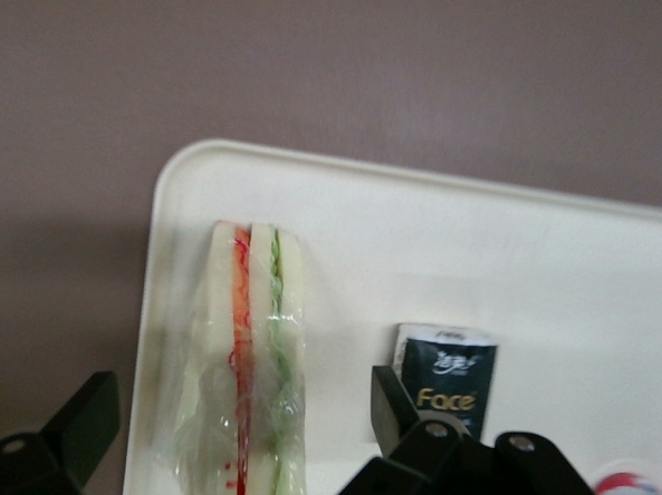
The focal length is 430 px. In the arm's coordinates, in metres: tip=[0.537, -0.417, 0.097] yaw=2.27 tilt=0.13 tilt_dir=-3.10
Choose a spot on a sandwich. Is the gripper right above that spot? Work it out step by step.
Sandwich: at (251, 350)
Where the gripper would land: (274, 334)
Error right in the image ≈ -0.012 m
Error up in the image ≈ -0.006 m
Image right, in the arm's axes = (cos(yaw), sin(yaw)) = (cos(2.27), sin(2.27)) = (-0.644, 0.765)
Image up, in the arm's axes = (-sin(yaw), cos(yaw)) = (-0.765, -0.644)
Move = error right × image right + error up × image up = -0.012 × (-0.644, 0.765) + (-0.006) × (-0.765, -0.644) = (0.012, -0.005) m
New position = tip + move = (0.537, -0.417) + (0.012, -0.005) = (0.549, -0.422) m
Distance to move = √(0.012² + (-0.005)²) = 0.013 m
Lined up (within 0.02 m)? 0.013 < 0.02, so yes
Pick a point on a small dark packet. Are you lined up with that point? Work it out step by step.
Small dark packet: at (449, 381)
Where the gripper would land: (274, 334)
Error right in the image ≈ 0.098 m
Error up in the image ≈ -0.038 m
Image right, in the arm's axes = (cos(yaw), sin(yaw)) = (cos(2.27), sin(2.27)) = (-0.644, 0.765)
Image up, in the arm's axes = (-sin(yaw), cos(yaw)) = (-0.765, -0.644)
Move = error right × image right + error up × image up = 0.098 × (-0.644, 0.765) + (-0.038) × (-0.765, -0.644) = (-0.034, 0.099) m
New position = tip + move = (0.537, -0.417) + (-0.034, 0.099) = (0.503, -0.318) m
Distance to move = √((-0.034)² + 0.099²) = 0.105 m
Lined up (within 0.02 m)? 0.105 ≥ 0.02, so no
